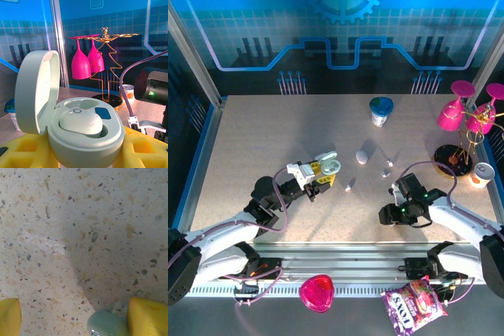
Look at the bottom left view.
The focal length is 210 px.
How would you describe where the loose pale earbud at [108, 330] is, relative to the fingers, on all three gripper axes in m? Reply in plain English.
0.016 m right, 0.012 m down and 0.003 m back in the hand's frame.
